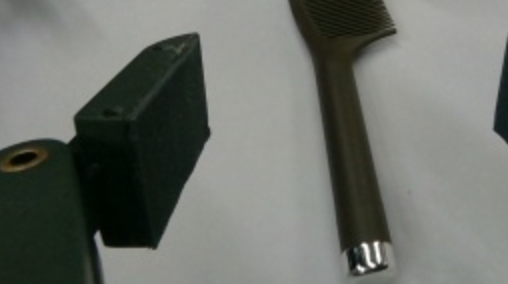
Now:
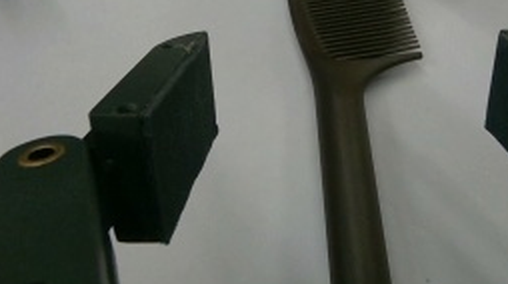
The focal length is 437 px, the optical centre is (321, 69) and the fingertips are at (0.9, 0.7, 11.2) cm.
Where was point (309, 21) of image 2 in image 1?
[306, 14]
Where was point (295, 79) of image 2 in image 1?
[297, 61]
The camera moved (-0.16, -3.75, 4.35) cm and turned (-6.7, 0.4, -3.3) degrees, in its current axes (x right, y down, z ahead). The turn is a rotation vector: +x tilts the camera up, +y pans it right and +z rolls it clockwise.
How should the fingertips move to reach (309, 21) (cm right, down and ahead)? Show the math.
In image 1: (306, 14)
Lens distortion: small
Corrected for the turn = (306, 14) rotated by (6.7, -0.4, 3.3) degrees = (307, -40)
Shift in y = -40 - 21 = -61 px
Pixels from centre = -40 - 69 = -109 px
Depth = (focal length * move down - pixels from centre * move ahead) / shift = (437 * (-3.75) - (-109) * 4.35) / (-61) = (-1638.75 - (-474.15)) / (-61) = -1164.6 / (-61) = 19.1 cm
Right of the camera = (x - centre x) * depth / focal length = (309 - 321) * 19.1 / 437 = -0.5 cm
Down from the camera = (y - centre y) * depth / focal length = (21 - 69) * 19.1 / 437 = -2.1 cm
Offset = (right, down, depth) - fingertips = (-0.5, -2.1, 19.1) - (0.9, 0.7, 11.2) = (-1.4, -2.8, 7.9) cm
Would closing now pinch that exact spot? no
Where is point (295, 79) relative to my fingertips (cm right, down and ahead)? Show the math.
In image 1: (297, 61)
Lens distortion: small
Corrected for the turn = (297, 61) rotated by (6.7, -0.4, 3.3) degrees = (296, 8)
Shift in y = 8 - 79 = -71 px
Pixels from centre = 8 - 69 = -61 px
Depth = (focal length * move down - pixels from centre * move ahead) / shift = (437 * (-3.75) - (-61) * 4.35) / (-71) = (-1638.75 - (-265.35)) / (-71) = -1373.4 / (-71) = 19.3 cm
Right of the camera = (x - centre x) * depth / focal length = (295 - 321) * 19.3 / 437 = -1.1 cm
Down from the camera = (y - centre y) * depth / focal length = (79 - 69) * 19.3 / 437 = 0.4 cm
Offset = (right, down, depth) - fingertips = (-1.1, 0.4, 19.3) - (0.9, 0.7, 11.2) = (-2.0, -0.3, 8.1) cm
Would closing now pinch that exact spot? no
